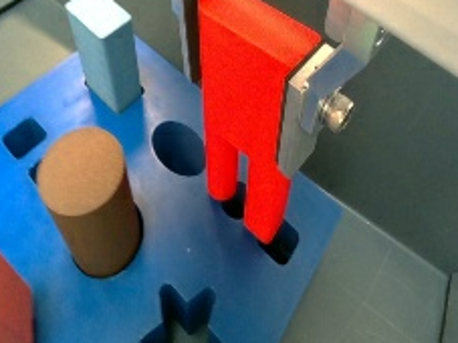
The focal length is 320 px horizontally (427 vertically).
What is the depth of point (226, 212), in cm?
23.9
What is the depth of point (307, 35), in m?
0.120
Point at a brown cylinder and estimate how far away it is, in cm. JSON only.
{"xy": [83, 178], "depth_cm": 14.9}
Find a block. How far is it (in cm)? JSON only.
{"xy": [101, 31], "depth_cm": 19.9}
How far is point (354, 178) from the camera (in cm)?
26.3
